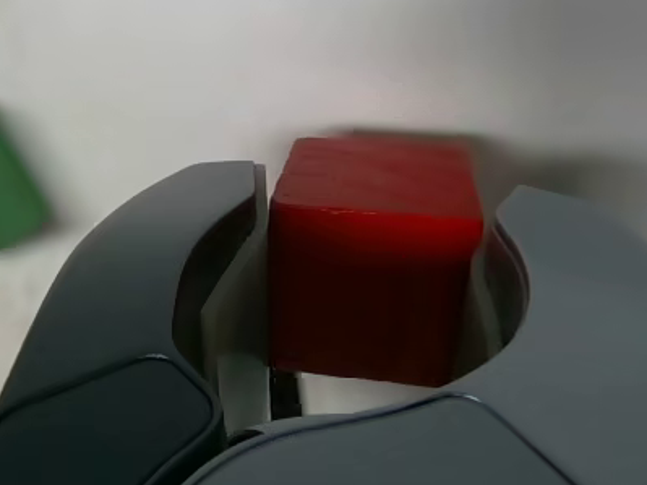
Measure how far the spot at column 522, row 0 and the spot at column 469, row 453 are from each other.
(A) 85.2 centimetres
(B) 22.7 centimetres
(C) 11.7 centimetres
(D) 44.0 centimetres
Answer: (C) 11.7 centimetres
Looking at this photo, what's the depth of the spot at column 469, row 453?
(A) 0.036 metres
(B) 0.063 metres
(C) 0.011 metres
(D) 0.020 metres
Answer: (B) 0.063 metres
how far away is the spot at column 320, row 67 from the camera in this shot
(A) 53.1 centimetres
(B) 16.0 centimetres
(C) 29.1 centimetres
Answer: (B) 16.0 centimetres
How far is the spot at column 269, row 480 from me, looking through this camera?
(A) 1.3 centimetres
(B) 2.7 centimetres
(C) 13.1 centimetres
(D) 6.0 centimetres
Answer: (D) 6.0 centimetres
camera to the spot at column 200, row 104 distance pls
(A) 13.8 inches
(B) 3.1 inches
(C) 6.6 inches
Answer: (C) 6.6 inches
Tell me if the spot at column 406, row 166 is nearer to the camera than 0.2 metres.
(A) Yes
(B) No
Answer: (A) Yes
